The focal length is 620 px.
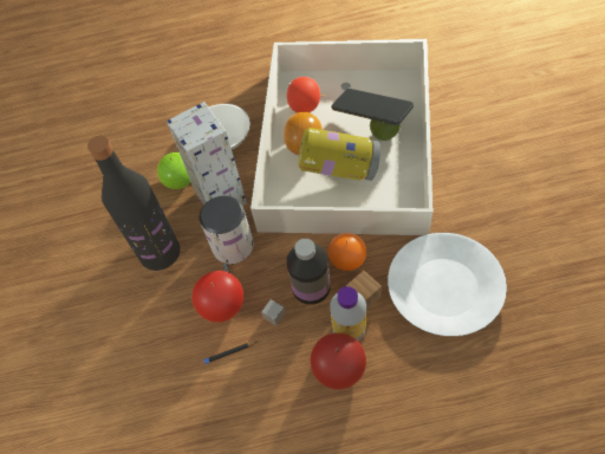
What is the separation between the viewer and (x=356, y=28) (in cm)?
136.2

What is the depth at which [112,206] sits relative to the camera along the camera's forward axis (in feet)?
3.02

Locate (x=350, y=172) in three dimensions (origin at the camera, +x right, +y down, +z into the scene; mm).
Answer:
(82, -95, 1076)

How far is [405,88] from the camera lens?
4.115 feet

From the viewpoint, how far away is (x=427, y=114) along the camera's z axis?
112.0 centimetres

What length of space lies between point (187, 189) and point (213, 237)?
0.674ft

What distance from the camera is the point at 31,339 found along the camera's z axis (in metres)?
1.03

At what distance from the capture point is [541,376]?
36.62 inches

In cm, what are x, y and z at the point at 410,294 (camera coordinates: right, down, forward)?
(17.5, 11.0, 101.1)

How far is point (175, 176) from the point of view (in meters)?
1.12

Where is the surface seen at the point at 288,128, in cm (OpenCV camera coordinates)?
(-2.5, -18.0, 113.2)

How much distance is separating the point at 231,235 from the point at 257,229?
0.11m

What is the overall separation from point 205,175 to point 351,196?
0.27 meters

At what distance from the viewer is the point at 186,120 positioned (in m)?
0.99

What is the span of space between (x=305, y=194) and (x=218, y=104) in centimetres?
26.9

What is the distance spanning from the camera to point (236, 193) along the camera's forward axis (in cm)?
110.3
